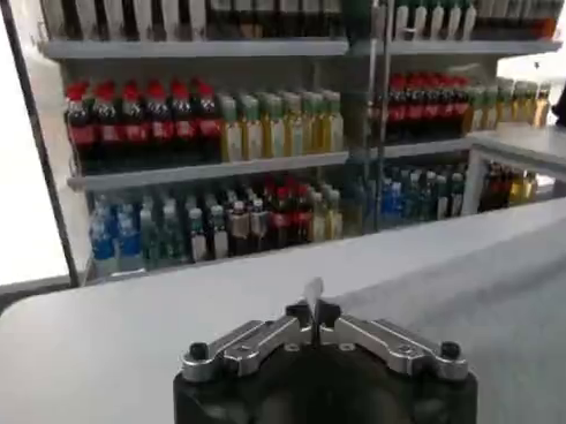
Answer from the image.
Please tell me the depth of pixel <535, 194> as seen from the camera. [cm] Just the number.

173

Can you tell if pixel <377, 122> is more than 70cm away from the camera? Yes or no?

Yes.

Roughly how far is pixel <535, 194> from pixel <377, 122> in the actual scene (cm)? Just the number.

102

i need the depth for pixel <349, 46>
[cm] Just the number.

125

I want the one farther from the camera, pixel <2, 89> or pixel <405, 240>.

pixel <2, 89>

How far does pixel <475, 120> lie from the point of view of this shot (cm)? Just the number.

150

